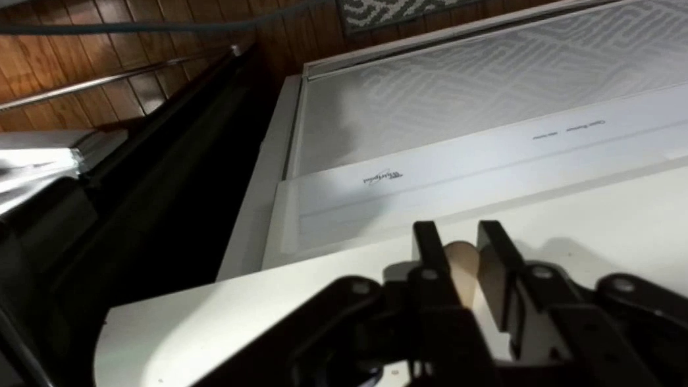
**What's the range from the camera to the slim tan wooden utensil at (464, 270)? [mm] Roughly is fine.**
Approximately 175 mm.

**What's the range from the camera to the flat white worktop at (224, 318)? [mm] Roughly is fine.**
Approximately 201 mm.

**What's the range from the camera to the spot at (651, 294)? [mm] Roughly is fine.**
Approximately 112 mm.

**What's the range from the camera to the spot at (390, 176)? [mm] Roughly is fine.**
Approximately 347 mm.

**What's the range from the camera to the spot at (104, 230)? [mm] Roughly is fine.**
Approximately 284 mm.

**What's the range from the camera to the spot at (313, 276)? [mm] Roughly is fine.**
Approximately 207 mm.

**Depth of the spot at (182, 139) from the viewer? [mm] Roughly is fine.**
Approximately 445 mm.

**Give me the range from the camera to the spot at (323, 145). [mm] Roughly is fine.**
Approximately 493 mm.

